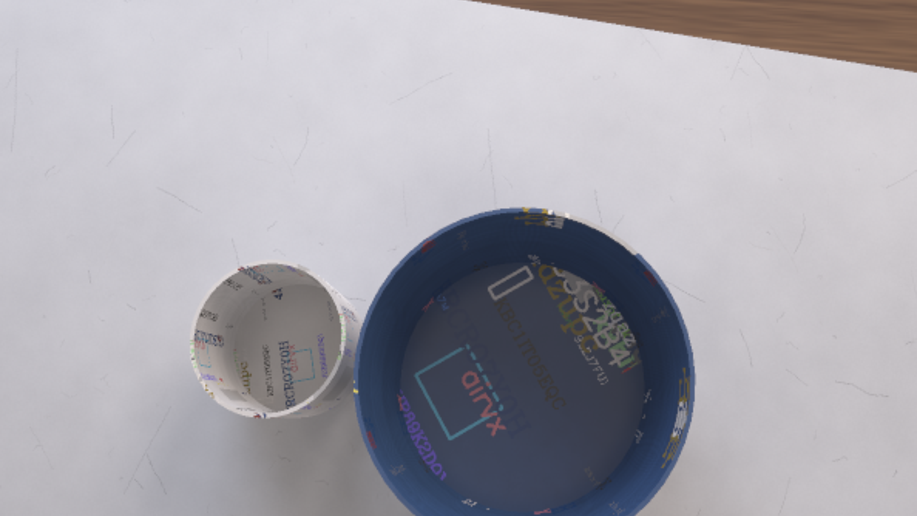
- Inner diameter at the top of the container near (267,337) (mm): 50 millimeters
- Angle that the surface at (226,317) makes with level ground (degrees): 89°
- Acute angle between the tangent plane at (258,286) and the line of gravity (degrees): 1°
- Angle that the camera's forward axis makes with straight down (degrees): 10°
